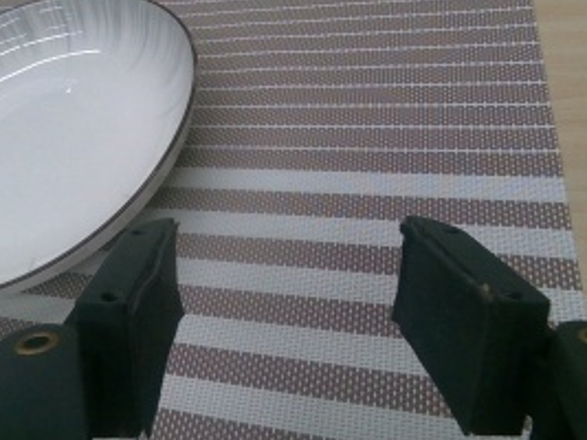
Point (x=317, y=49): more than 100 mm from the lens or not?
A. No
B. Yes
B. Yes
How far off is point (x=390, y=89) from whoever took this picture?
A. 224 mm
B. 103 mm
A. 224 mm
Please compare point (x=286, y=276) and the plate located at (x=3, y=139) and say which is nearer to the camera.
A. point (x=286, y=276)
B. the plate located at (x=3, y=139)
A. point (x=286, y=276)
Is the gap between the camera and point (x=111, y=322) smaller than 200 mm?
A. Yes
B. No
A. Yes
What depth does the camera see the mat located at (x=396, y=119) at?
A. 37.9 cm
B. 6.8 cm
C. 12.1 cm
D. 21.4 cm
D. 21.4 cm
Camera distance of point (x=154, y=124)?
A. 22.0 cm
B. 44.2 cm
A. 22.0 cm
